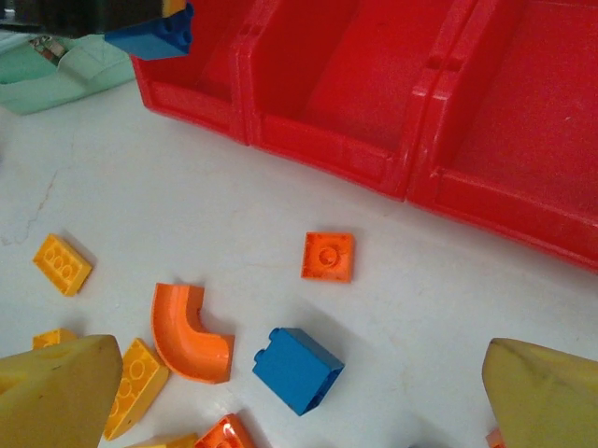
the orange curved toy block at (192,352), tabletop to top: 0.02 metres
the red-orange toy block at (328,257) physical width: 0.03 metres
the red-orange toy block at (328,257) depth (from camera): 0.24 metres
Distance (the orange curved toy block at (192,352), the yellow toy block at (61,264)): 0.17 metres
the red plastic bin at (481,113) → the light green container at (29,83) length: 0.41 metres
